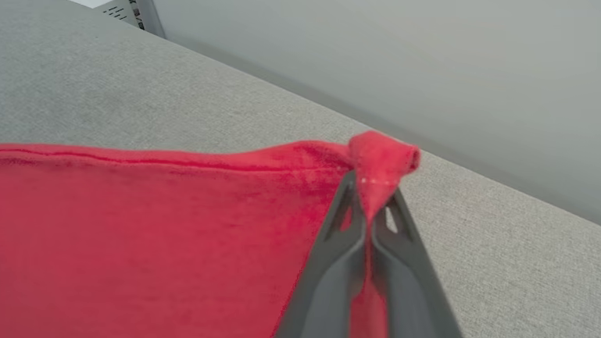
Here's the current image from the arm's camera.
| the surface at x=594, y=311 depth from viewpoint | 27.0 cm. |
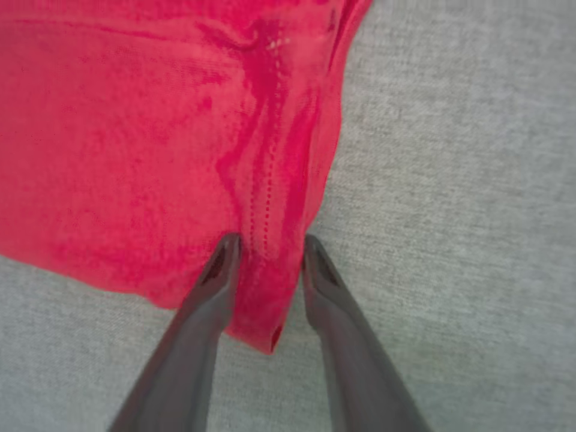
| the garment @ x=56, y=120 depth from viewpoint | 9.2 cm. |
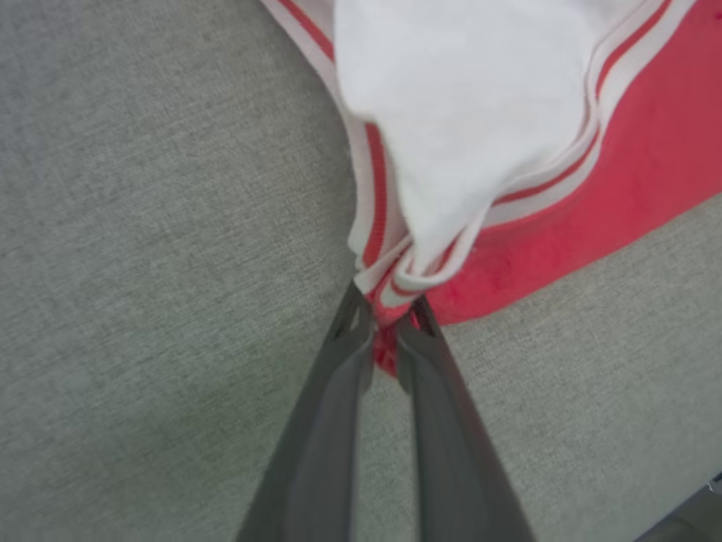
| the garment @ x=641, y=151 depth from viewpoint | 12.3 cm. |
